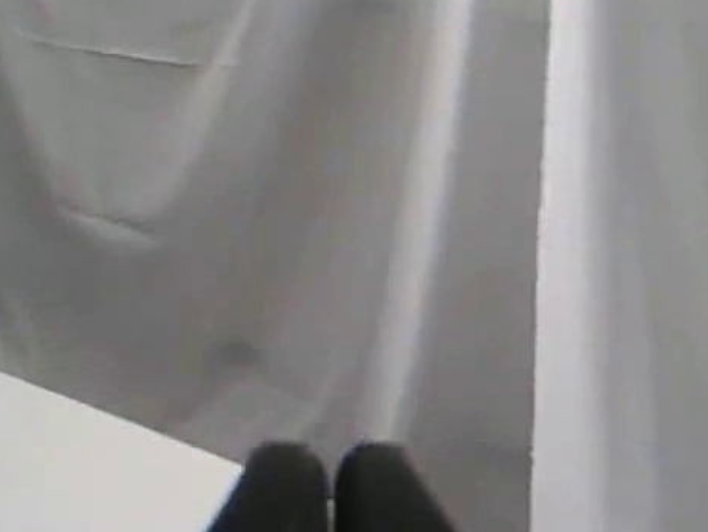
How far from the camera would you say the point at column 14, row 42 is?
1.87 m

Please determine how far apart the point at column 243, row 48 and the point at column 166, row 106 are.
0.18 m

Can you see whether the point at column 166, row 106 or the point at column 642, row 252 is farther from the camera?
The point at column 166, row 106

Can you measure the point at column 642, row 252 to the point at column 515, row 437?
0.27 m

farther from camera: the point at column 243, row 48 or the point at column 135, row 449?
The point at column 243, row 48

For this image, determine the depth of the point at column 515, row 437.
1.49 m

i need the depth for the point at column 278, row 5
1.52 m

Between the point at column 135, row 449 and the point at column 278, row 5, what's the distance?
0.69 m

